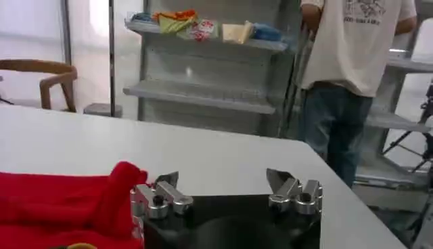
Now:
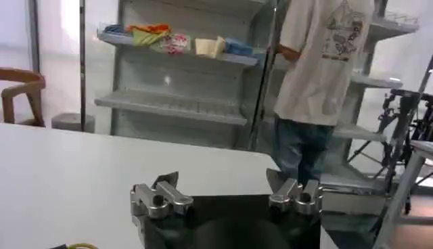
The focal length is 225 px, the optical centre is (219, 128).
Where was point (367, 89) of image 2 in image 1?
[407, 74]
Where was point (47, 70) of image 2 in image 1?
[79, 61]
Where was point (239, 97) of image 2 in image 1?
[267, 86]
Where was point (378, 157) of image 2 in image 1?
[419, 150]
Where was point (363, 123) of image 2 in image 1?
[403, 112]
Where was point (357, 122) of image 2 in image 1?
[396, 110]
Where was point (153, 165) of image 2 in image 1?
[188, 151]
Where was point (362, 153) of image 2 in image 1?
[399, 145]
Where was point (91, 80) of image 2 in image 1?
[120, 69]
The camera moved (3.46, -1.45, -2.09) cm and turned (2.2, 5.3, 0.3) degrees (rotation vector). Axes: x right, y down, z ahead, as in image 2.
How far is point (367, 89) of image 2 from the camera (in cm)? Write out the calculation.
Match in image 1: (407, 74)
Lens distortion: small
With the camera's turn undone = (407, 74) rotated by (-2.2, -5.3, -0.3) degrees = (373, 86)
Disparity in x = 373 - 367 = 6 px, too small to triangulate
Depth: about 135.9 cm
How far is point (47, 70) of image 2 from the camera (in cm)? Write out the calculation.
Match in image 1: (79, 61)
Lens distortion: small
With the camera's turn undone = (79, 61) rotated by (-2.2, -5.3, -0.3) degrees = (50, 67)
Disparity in x = 50 - 47 = 3 px, too small to triangulate
Depth: about 177.7 cm
